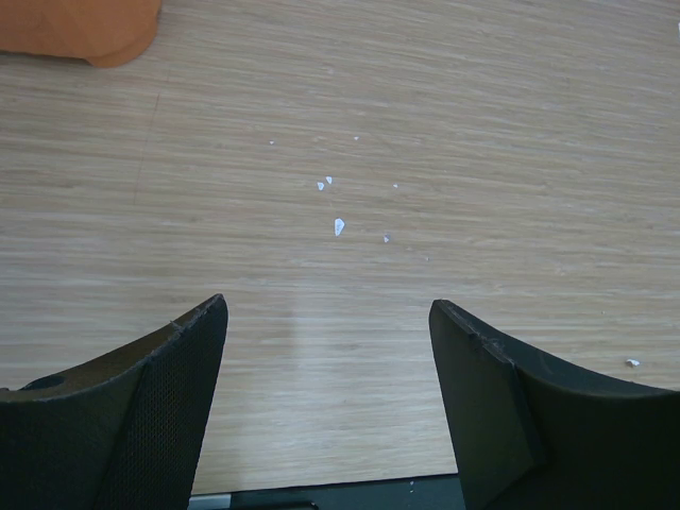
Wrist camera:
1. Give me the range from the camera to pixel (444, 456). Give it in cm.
37.5
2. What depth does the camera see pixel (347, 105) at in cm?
40.5
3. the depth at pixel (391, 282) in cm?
38.8
